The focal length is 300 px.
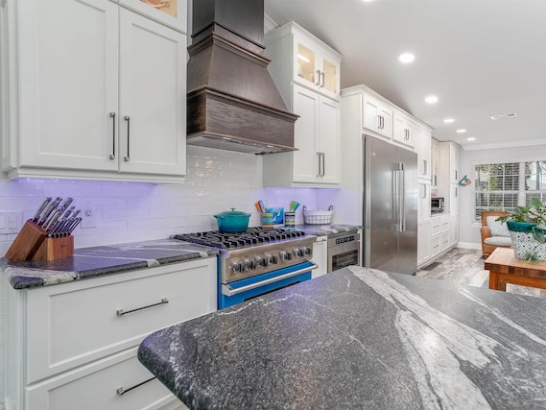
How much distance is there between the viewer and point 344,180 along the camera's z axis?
3.31m

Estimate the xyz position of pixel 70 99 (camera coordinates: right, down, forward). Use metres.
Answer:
(-0.98, -0.51, 1.44)

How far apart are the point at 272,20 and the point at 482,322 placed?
286 cm

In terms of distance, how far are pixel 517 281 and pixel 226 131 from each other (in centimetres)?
220

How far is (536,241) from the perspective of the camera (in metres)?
2.08

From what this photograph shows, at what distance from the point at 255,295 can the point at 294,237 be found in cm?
55

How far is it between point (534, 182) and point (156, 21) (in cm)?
834

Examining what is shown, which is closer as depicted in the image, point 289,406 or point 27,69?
point 289,406

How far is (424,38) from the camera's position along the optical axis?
110 inches

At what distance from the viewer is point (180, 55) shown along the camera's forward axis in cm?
186

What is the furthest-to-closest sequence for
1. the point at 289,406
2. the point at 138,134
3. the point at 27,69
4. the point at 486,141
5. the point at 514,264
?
the point at 486,141, the point at 514,264, the point at 138,134, the point at 27,69, the point at 289,406

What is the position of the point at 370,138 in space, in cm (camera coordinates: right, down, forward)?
(105, -71, 323)

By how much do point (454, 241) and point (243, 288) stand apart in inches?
286

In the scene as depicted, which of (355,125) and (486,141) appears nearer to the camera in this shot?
(355,125)

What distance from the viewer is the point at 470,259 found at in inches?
237

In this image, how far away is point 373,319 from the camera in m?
0.75

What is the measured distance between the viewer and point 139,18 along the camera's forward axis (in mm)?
1672

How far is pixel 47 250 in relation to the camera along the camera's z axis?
1422 mm

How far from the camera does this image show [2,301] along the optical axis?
1492mm

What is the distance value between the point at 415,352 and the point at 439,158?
7.39 metres

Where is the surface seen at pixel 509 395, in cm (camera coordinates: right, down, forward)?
(36, 29, 46)

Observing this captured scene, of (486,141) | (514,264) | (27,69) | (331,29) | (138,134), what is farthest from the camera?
(486,141)

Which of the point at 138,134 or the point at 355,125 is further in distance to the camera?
the point at 355,125
